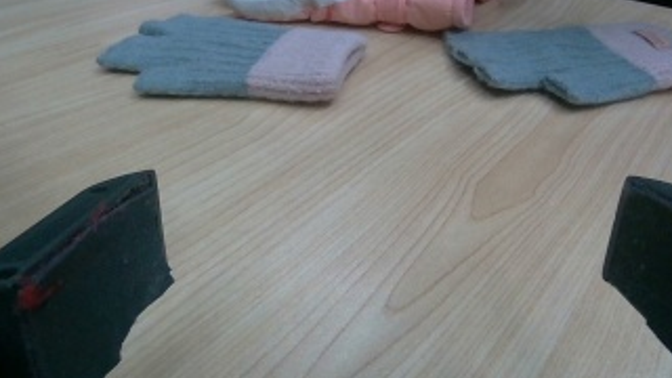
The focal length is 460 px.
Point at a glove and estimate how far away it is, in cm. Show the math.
Location: (198, 55)
Opposite edges: (106, 52), (358, 62)
Apparent size = sqrt((358 - 106)**2 + (62 - 52)**2) = 252 px
Physical size ~ 15.8 cm
Depth = focal length * physical size / apparent size = 460 * 15.8 / 252 = 28.8 cm
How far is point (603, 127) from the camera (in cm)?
24.7
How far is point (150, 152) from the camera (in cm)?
21.8
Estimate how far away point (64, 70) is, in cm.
28.5
